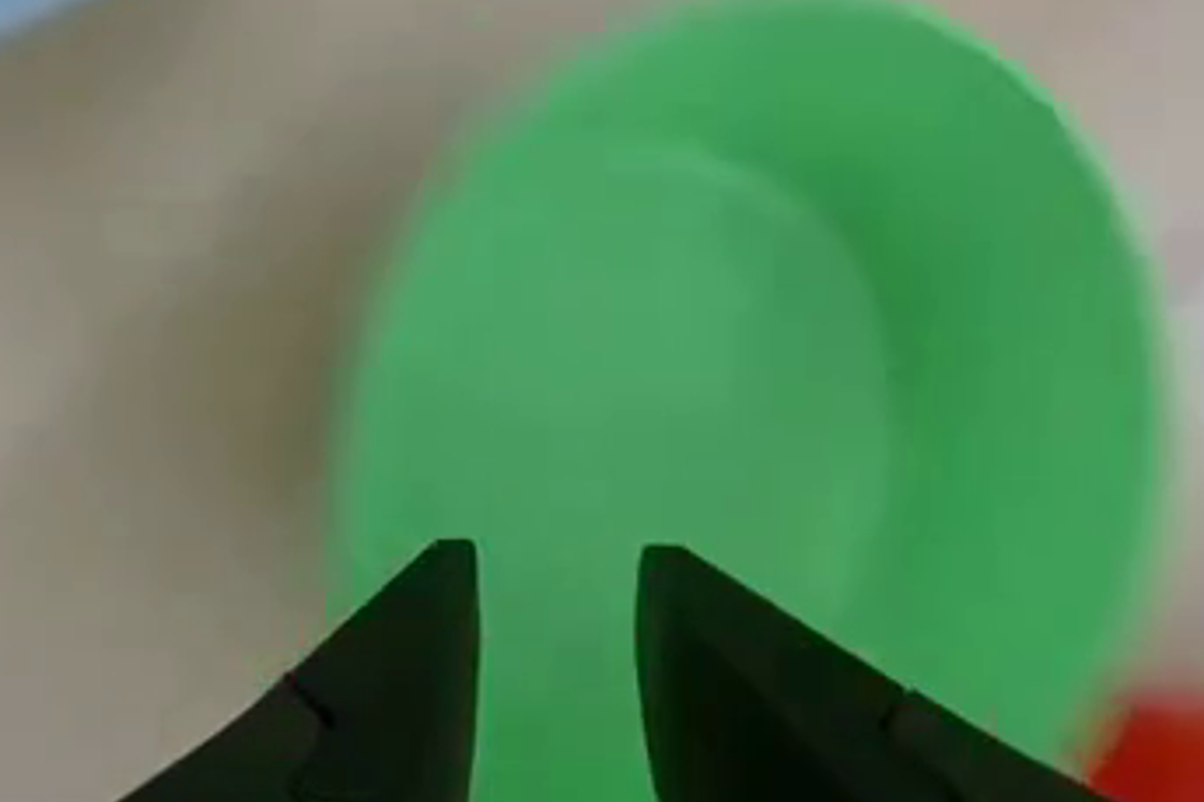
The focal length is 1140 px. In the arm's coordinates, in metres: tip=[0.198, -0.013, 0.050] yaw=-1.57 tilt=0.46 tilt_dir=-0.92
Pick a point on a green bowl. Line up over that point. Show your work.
Green bowl: pixel (761, 341)
Going straight down, the gripper lands at: (409, 518)
Error right in the picture: about 0.057 m
Error up in the picture: about 0.022 m
Picture right, in the arm's axes = (cos(yaw), sin(yaw)) = (cos(-1.57), sin(-1.57)) = (0.001, -1.000)
Picture up, in the arm's axes = (-sin(yaw), cos(yaw)) = (1.000, 0.001)
Move = error right * picture right + error up * picture up = 0.057 * (0.001, -1.000) + 0.022 * (1.000, 0.001) = (0.022, -0.057) m
Goal = tip + move = (0.198, -0.013) + (0.022, -0.057) = (0.220, -0.070) m
Length of the move = sqrt(0.022^2 + (-0.057)^2) = 0.061 m
Lined up before the move (within 0.02 m)? 0.061 >= 0.02, so no
